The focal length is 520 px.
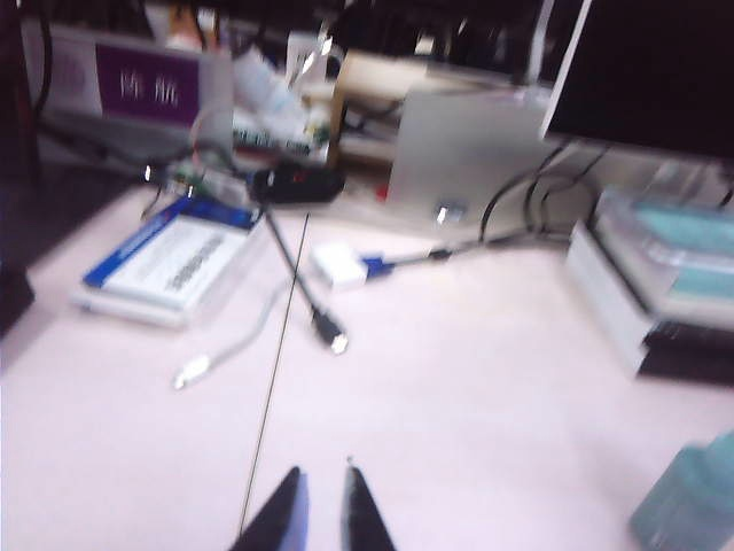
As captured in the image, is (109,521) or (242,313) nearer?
(109,521)

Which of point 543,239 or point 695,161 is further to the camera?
point 543,239

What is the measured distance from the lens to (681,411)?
0.45 metres

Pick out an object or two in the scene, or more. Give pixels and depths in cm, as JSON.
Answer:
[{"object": "sprayer", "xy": [693, 505], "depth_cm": 29.6}]

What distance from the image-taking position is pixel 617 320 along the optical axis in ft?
1.68

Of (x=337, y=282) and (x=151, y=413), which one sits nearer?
(x=151, y=413)

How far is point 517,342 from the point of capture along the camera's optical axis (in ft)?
1.61

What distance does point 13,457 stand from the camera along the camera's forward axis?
0.32 metres

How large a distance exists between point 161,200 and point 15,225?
0.496 ft

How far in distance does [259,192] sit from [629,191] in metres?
0.43

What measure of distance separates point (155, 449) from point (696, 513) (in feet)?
1.08

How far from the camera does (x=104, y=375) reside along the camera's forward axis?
38.1 centimetres

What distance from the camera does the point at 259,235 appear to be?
56.8 cm

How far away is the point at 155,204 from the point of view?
60.4 cm

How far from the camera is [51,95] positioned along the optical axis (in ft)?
1.94

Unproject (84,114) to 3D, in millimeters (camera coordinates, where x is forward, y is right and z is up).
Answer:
(604, -337, 188)

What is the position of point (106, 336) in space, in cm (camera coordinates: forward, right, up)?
(41.4, -21.4, -4.7)
